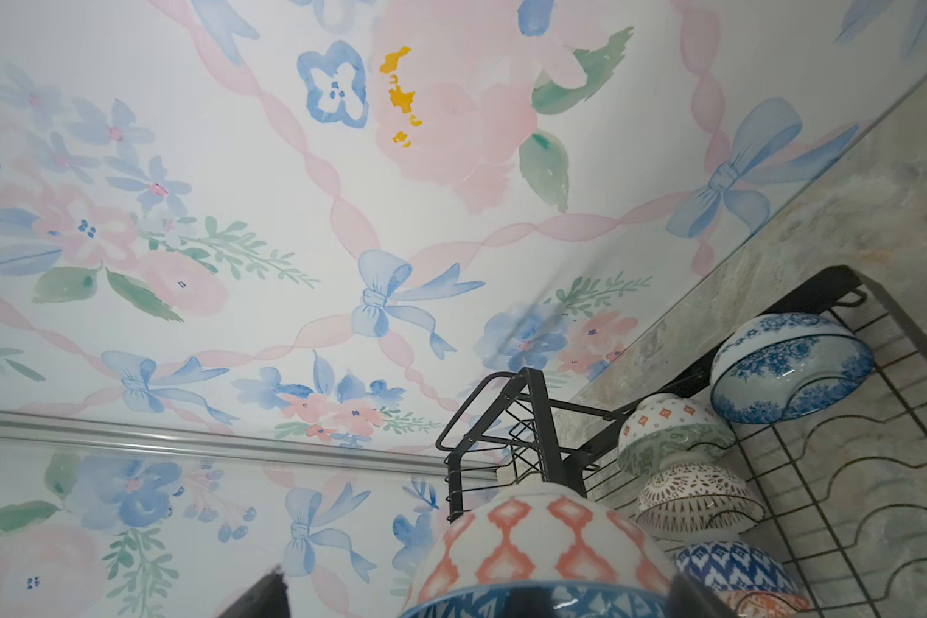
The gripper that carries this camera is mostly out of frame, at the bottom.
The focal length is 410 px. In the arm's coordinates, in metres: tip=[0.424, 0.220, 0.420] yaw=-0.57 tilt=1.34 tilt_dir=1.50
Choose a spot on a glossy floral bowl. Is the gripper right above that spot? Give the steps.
Glossy floral bowl: pixel (790, 365)
Going straight down, the gripper lands at: (632, 603)
Offset right in the picture ≈ -0.066 m, ignoring height (the point only appears right of the landing spot because of the viewpoint)
Offset up in the picture ≈ 0.195 m
Picture right, in the arm's axes = (cos(yaw), sin(yaw)) = (cos(-0.57), sin(-0.57)) = (0.842, -0.540)
Picture up, in the arm's axes = (-sin(yaw), cos(yaw)) = (0.540, 0.842)
Move = offset right * picture right + offset up * picture up = -0.066 * (0.842, -0.540) + 0.195 * (0.540, 0.842) = (0.050, 0.200) m
Goal = tip + move = (0.424, 0.220) + (0.050, 0.200) = (0.474, 0.420) m
Length of the move = sqrt(0.050^2 + 0.200^2) = 0.206 m
Lined up (within 0.02 m)? 0.206 >= 0.02, so no
